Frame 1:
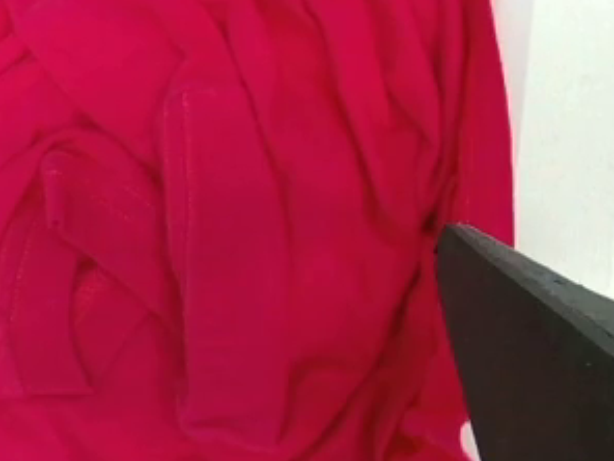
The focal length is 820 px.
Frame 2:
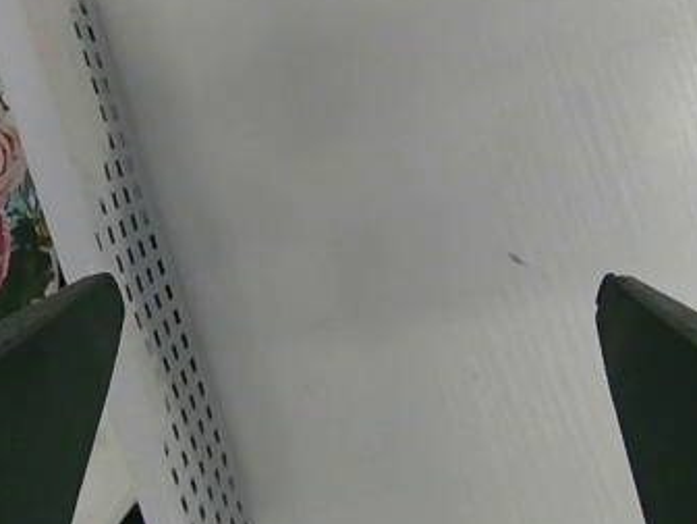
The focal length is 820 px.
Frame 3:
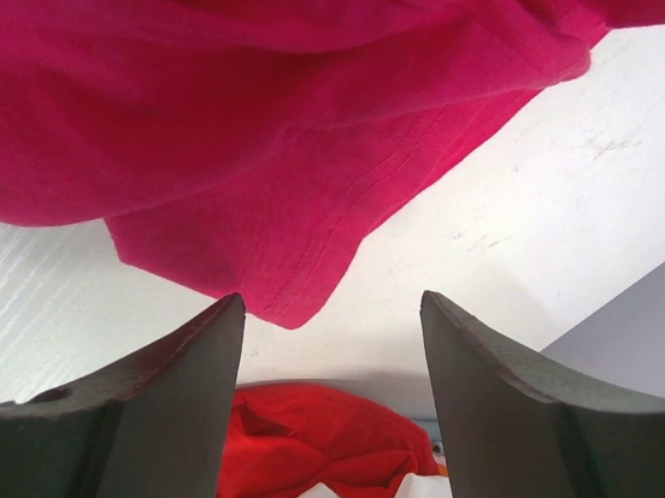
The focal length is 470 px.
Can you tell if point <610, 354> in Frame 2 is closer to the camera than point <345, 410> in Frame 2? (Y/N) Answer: Y
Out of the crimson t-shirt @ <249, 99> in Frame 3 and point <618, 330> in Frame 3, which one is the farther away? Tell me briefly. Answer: My answer is point <618, 330> in Frame 3.
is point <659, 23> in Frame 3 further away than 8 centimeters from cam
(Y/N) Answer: Y
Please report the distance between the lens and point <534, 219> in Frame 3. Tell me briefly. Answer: I'd say 24.3 centimeters.
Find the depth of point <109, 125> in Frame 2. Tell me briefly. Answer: It's 30.5 centimeters away.
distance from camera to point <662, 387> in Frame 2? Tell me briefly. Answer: Approximately 11.9 centimeters.
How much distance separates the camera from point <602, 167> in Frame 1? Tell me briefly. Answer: The depth is 35.6 centimeters.
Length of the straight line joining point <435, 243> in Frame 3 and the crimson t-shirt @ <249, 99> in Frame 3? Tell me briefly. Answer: About 12.7 centimeters.
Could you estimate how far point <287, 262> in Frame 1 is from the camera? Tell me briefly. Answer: Maybe 27.2 centimeters.
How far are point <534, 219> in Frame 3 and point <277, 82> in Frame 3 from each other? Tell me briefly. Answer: It's about 17.1 centimeters.
